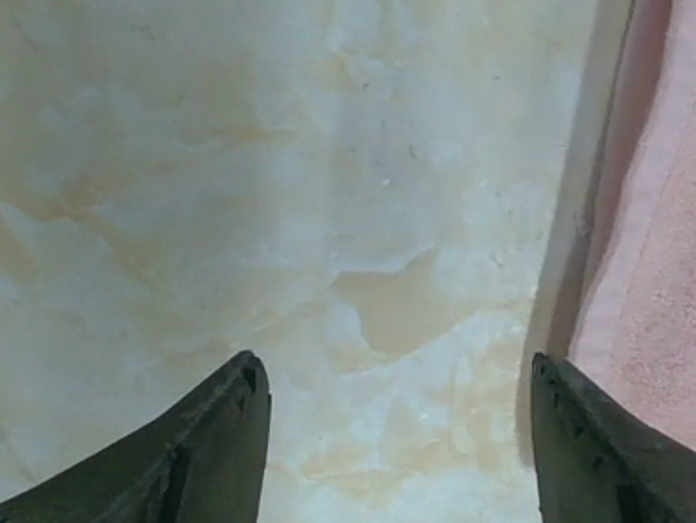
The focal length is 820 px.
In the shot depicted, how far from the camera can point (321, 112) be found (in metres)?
0.223

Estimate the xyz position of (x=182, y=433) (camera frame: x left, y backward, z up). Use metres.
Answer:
(0.021, -0.105, -0.022)

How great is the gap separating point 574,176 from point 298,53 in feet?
0.286

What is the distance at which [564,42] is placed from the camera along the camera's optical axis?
0.754 feet

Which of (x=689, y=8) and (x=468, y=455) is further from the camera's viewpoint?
(x=468, y=455)

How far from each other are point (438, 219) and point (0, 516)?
0.168 meters

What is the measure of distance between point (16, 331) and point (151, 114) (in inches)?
2.68

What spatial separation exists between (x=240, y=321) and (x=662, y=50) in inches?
5.46

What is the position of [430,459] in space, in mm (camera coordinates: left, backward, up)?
(-25, -245, -60)

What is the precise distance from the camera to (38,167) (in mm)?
216

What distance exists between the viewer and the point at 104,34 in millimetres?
213

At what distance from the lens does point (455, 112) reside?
0.751ft

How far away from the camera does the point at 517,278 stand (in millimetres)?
239

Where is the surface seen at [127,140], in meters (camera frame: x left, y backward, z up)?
(0.058, -0.218, 0.032)

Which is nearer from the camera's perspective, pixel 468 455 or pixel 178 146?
pixel 178 146

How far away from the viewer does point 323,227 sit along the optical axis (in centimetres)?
22.9

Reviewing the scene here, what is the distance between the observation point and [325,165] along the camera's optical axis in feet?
0.742

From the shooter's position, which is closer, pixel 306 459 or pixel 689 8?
pixel 689 8

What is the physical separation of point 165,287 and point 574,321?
0.121 m

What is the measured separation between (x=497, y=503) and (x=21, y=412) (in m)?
0.141

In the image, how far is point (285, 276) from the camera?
0.753 ft
